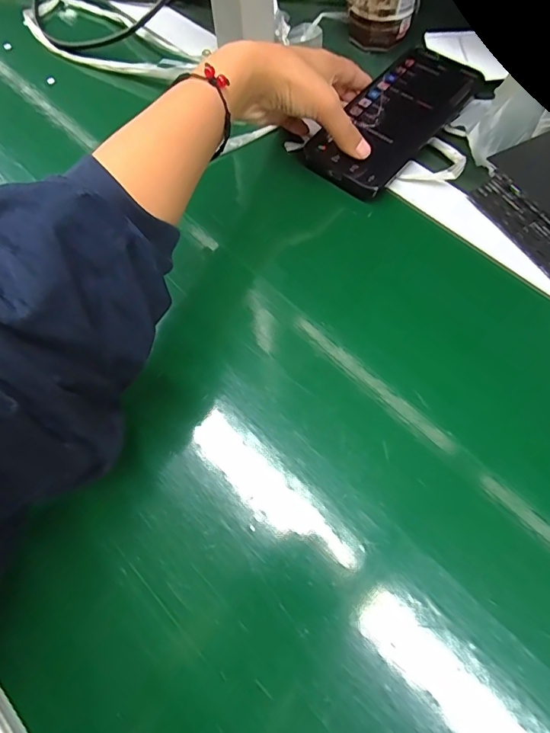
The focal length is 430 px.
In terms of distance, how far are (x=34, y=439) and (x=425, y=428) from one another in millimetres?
215

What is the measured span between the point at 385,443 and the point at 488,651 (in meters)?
0.117

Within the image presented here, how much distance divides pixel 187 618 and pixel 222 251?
0.297m

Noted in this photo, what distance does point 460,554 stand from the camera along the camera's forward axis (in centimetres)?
24.4

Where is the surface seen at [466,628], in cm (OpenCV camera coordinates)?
(10.2, 13.9, 23.0)

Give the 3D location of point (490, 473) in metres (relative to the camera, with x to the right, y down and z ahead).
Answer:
(0.130, 0.065, 0.262)

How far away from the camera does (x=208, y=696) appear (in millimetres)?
226

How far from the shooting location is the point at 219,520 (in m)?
0.254

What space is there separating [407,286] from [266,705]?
0.398m

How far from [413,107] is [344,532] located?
34.0cm

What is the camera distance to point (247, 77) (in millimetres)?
267

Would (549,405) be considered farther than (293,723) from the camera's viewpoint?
Yes

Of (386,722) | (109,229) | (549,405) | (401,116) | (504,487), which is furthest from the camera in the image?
(549,405)

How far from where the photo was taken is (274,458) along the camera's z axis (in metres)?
0.268

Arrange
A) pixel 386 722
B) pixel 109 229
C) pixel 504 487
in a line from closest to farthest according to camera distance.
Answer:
1. pixel 109 229
2. pixel 386 722
3. pixel 504 487

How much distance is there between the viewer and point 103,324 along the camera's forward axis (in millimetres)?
193

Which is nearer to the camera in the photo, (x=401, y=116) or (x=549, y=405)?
(x=401, y=116)

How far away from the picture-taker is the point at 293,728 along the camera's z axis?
8.56 inches

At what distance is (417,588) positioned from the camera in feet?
0.779

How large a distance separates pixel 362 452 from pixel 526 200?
21.6cm

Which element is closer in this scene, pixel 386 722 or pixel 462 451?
pixel 386 722

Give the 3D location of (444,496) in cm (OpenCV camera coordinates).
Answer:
(10.0, 7.6, 25.5)

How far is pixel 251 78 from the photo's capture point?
0.882ft
